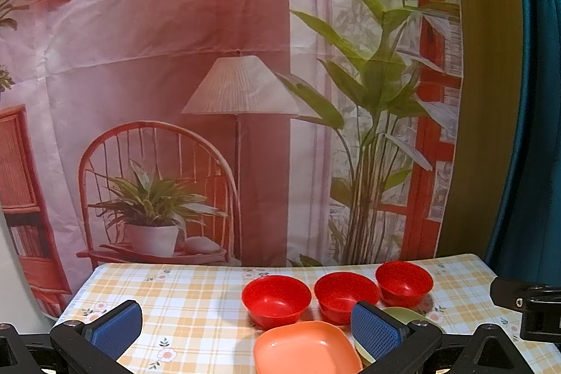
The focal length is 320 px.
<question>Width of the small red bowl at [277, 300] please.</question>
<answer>Approximately 107 mm</answer>
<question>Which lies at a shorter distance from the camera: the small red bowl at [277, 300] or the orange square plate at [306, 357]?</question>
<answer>The orange square plate</answer>
